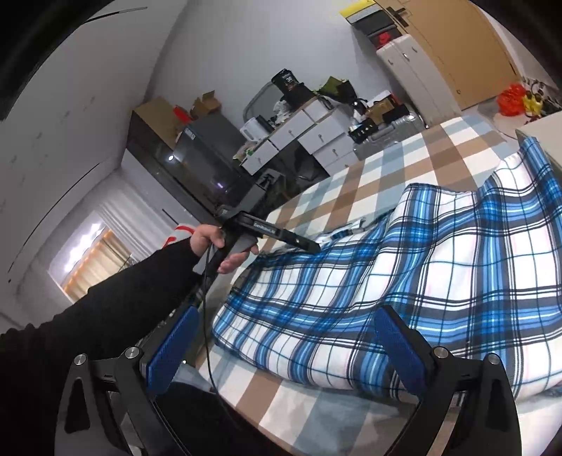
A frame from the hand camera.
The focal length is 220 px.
<question>Which one is closer to the lens, pixel <207, 163> or pixel <365, 238>, in this image?</question>
<answer>pixel <365, 238></answer>
<question>Checking: how far is pixel <244, 282> from my camera right now, in m? Number only.</question>
<answer>0.442</answer>
<question>distance camera pixel <315, 130>
(in m) Number only.</question>
<answer>1.360</answer>
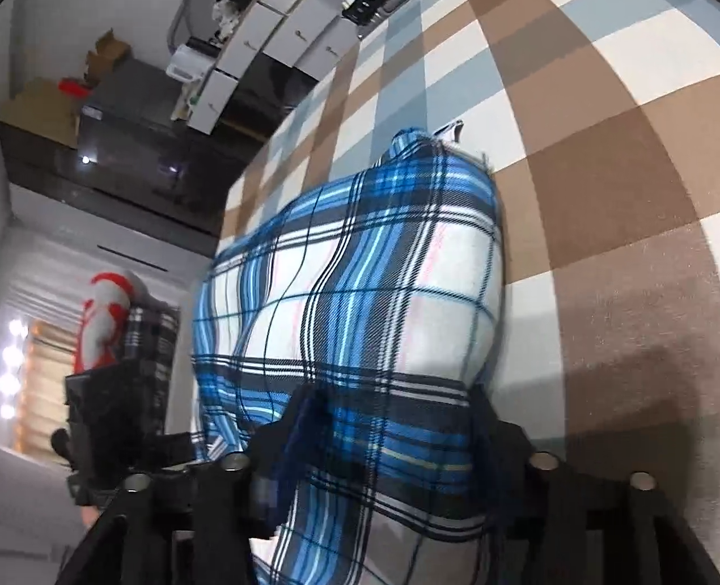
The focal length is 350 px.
<question>Which one is closer to the lens, pixel <329, 32> or pixel <145, 378>, in this image?</question>
<answer>pixel <145, 378></answer>
<question>Checking: how far is pixel <598, 440> from my camera right now, in m? Number only.</question>
<answer>0.079</answer>
<question>distance camera pixel <197, 67>
(in m) Number only.</question>
<answer>1.212</answer>
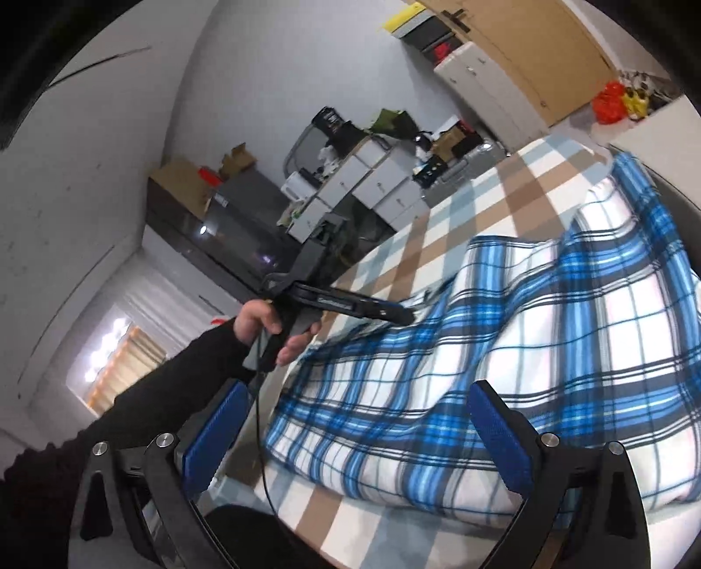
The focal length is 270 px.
<question>Which one is closer to the lens, pixel <148, 230> or pixel <329, 517>, in this image?</question>
<answer>pixel <329, 517></answer>
<question>Checking: how far is pixel <360, 205> from my camera right now, in m? Number only.</question>
<answer>1.809</answer>
<question>distance camera pixel <526, 196>
(in m) Number only.</question>
<answer>0.303</answer>
